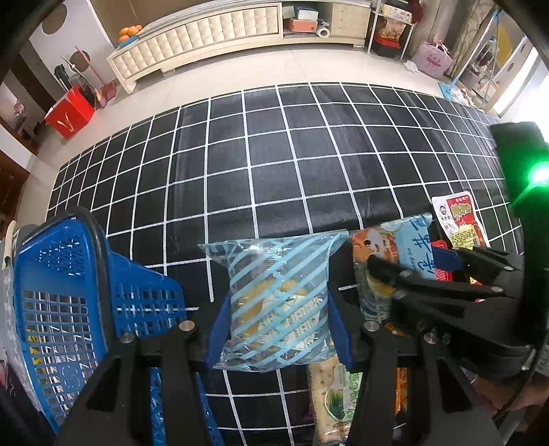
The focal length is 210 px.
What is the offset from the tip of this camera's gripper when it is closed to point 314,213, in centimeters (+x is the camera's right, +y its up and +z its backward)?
(3.6, 5.1, -7.4)

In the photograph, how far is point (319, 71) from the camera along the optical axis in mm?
904

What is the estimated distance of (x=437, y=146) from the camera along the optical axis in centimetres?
22.6

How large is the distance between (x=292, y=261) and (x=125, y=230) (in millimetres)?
221

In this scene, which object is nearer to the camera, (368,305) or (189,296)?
(368,305)

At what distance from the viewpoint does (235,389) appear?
15.8cm

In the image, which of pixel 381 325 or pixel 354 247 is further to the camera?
pixel 354 247

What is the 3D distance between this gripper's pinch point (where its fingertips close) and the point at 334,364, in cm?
8.9

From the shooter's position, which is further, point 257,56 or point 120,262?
point 257,56

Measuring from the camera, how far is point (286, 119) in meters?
0.243

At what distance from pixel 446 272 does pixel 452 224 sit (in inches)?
2.40

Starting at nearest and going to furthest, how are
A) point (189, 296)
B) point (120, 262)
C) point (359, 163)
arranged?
1. point (120, 262)
2. point (189, 296)
3. point (359, 163)

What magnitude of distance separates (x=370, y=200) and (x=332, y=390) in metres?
0.187

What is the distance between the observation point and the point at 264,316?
10.2cm

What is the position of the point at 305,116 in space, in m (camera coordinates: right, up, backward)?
(0.035, 0.147, -0.244)

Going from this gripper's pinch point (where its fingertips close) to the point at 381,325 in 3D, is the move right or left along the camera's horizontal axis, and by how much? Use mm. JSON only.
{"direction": "right", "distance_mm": 42}

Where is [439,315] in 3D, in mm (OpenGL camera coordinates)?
(66, -34, -61)

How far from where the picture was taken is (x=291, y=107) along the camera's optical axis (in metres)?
0.251

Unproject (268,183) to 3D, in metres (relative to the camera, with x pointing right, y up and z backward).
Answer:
(-0.010, 0.049, -0.217)

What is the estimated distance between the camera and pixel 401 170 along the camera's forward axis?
8.47 inches

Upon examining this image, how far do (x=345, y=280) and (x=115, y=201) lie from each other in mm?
303

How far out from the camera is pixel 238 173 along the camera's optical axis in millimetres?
223

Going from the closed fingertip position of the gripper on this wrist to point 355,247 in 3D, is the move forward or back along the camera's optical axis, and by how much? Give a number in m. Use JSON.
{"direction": "forward", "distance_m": 0.035}

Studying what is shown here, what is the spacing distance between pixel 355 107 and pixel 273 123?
4.86 inches

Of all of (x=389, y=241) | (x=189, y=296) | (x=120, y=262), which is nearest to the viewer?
(x=120, y=262)

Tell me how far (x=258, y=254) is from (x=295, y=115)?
0.212m

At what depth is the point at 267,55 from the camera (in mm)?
979
